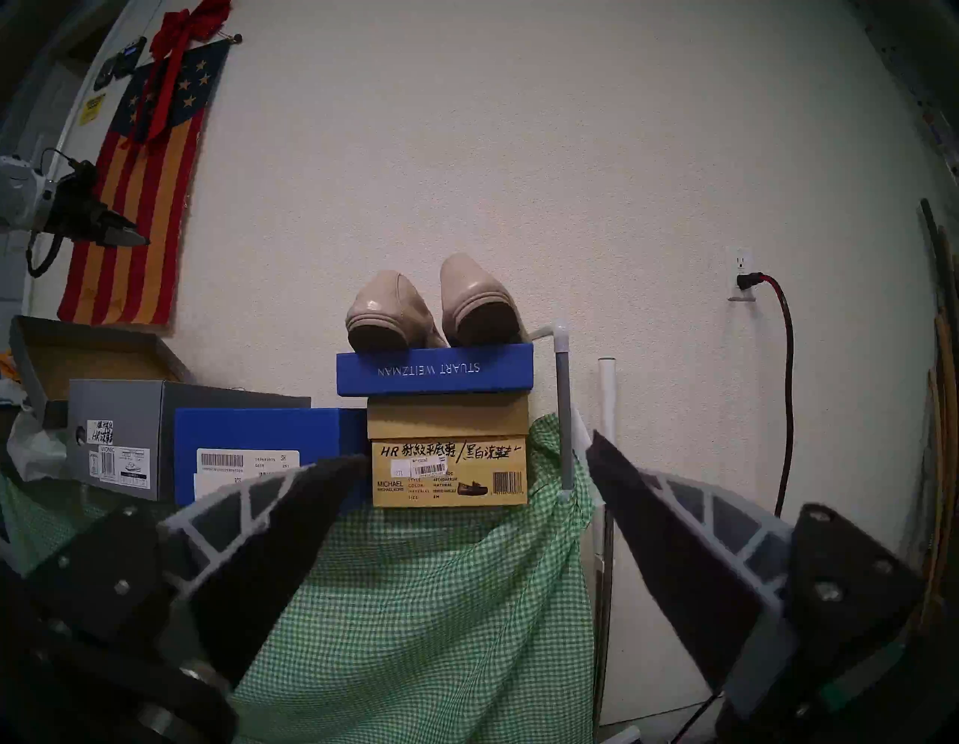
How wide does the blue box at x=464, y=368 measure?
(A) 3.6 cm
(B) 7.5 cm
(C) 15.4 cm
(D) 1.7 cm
A
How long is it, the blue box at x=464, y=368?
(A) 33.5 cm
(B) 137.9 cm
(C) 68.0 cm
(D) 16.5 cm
D
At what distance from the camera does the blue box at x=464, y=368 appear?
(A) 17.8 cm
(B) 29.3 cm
B
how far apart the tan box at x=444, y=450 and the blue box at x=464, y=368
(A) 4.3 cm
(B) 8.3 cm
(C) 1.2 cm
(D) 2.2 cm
B
